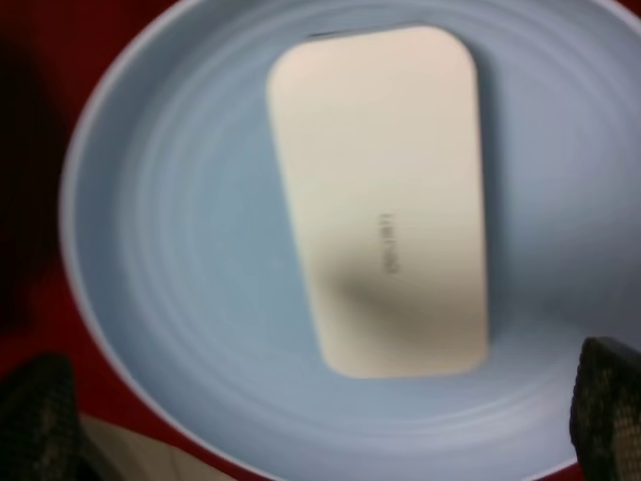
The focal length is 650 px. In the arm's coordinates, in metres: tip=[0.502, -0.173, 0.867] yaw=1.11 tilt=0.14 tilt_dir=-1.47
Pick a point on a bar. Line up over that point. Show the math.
Bar: pixel (384, 199)
Spot straight below the gripper: (336, 183)
Gap right in the image ~ 0.016 m
Gap up in the image ~ -0.005 m
Image right, in the arm's axes = (cos(yaw), sin(yaw)) = (cos(1.11), sin(1.11)) = (0.445, 0.896)
Image up, in the arm's axes = (-sin(yaw), cos(yaw)) = (-0.896, 0.445)
Move = gap right * image right + gap up * image up = 0.016 * (0.445, 0.896) + (-0.005) * (-0.896, 0.445) = (0.012, 0.012) m
Goal = tip + move = (0.502, -0.173) + (0.012, 0.012) = (0.514, -0.161) m
Distance to move = sqrt(0.012**2 + 0.012**2) = 0.017 m
Already lined up (within 0.02 m)? 0.017 < 0.02, so yes
